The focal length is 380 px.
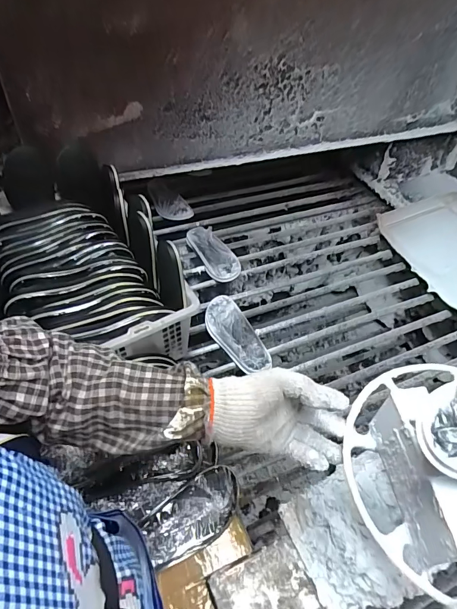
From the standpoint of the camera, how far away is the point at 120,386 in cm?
40.9

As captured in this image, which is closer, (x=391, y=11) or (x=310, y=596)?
(x=310, y=596)

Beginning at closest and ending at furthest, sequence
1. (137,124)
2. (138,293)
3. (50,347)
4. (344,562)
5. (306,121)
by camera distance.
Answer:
(50,347) < (344,562) < (138,293) < (137,124) < (306,121)

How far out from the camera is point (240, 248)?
1.232 m

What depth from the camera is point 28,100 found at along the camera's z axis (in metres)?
0.812

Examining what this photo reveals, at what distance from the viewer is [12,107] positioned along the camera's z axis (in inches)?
31.77

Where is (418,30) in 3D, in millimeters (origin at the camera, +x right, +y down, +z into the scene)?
(506, -722, 1061)

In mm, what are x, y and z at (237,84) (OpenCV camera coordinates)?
(22, -514, 947)

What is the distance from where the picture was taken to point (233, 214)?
1268 mm

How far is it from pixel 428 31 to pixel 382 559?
1264mm

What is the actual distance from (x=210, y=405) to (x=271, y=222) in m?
0.951

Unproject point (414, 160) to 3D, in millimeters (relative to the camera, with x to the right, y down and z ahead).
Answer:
(651, -494, 1358)

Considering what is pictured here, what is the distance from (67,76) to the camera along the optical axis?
974 millimetres

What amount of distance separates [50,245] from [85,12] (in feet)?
1.484

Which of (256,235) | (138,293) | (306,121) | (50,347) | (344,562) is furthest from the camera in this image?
(256,235)

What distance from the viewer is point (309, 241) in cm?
119.8

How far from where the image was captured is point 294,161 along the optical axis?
56.23 inches

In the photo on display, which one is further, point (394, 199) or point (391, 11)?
point (394, 199)

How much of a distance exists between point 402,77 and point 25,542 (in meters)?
1.347

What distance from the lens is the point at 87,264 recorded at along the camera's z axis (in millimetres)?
727

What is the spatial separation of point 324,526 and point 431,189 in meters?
1.247

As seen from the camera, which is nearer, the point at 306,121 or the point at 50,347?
the point at 50,347

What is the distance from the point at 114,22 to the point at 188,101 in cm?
19.7
